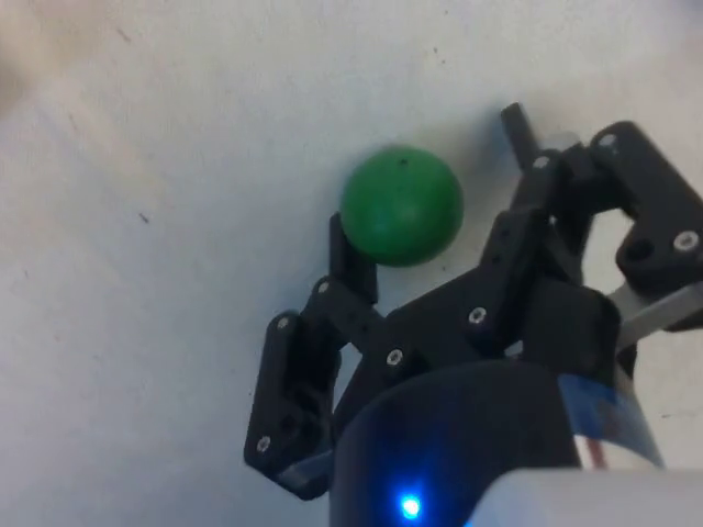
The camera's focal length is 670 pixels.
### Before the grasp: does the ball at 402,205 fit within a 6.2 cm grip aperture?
yes

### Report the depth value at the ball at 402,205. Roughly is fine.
22 cm

